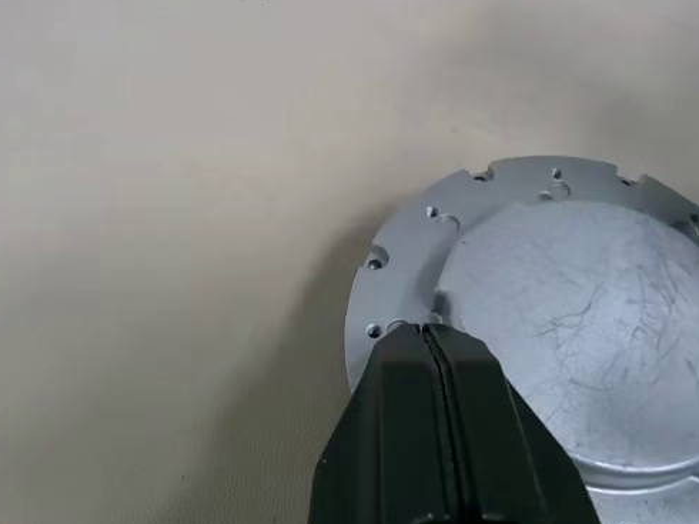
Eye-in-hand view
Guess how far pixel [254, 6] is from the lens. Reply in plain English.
Roughly 20.2cm from the viewpoint.

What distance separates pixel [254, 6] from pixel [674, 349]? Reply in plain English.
Just about 17.5cm.

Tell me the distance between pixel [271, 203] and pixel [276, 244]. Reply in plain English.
About 1.4cm.

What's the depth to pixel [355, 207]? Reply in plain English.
Approximately 15.4cm.

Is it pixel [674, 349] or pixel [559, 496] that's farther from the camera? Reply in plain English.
Looks like pixel [674, 349].

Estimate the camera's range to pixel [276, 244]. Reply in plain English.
It's 14.6cm away.

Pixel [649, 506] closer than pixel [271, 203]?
Yep.

